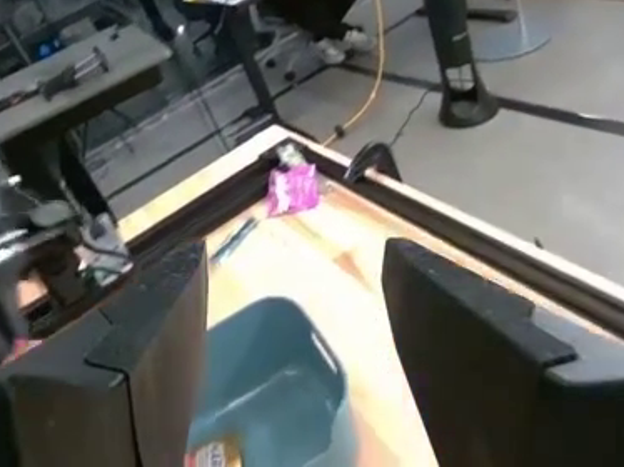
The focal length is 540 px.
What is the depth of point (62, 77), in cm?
118.1
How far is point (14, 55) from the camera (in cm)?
317.3
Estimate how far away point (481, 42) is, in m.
2.934
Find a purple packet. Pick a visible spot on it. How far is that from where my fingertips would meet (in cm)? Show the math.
Where the fingertips would meet: pixel (305, 258), depth ≈ 10.9 cm
Purple packet: pixel (292, 184), depth ≈ 74.3 cm
Ahead = object depth - fingertip depth = 74.3 - 10.9 = 63.4 cm
Right of the fingertips ≈ 4.4 cm
Down from the fingertips ≈ 0.5 cm
Total distance = sqrt(ahead^2 + right^2 + down^2) = sqrt(63.4^2 + 4.4^2 + 0.5^2) = 63.6 cm
